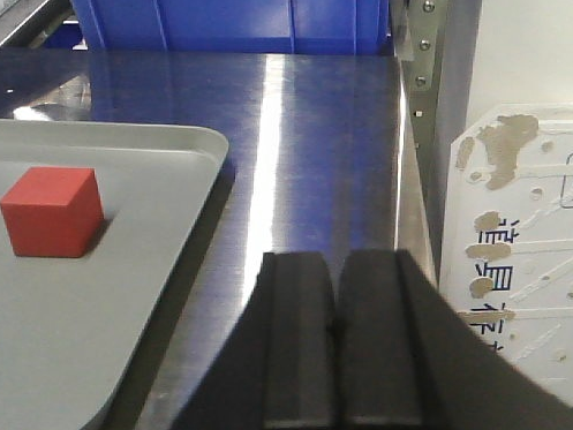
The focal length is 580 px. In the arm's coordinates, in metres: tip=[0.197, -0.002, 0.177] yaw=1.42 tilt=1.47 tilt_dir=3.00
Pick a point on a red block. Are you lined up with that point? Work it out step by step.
Red block: pixel (51, 210)
Spot straight below the gripper: (337, 280)
Offset right in the picture ≈ -0.150 m
Offset up in the picture ≈ 0.160 m
Picture right, in the arm's axes = (cos(yaw), sin(yaw)) = (cos(1.42), sin(1.42)) = (0.150, 0.989)
Picture up, in the arm's axes = (-sin(yaw), cos(yaw)) = (-0.989, 0.150)
Move = offset right * picture right + offset up * picture up = -0.150 * (0.150, 0.989) + 0.160 * (-0.989, 0.150) = (-0.181, -0.124) m
Goal = tip + move = (0.197, -0.002) + (-0.181, -0.124) = (0.016, -0.126) m
Length of the move = sqrt((-0.181)^2 + (-0.124)^2) = 0.219 m
Lined up (within 0.02 m)? 0.219 >= 0.02, so no
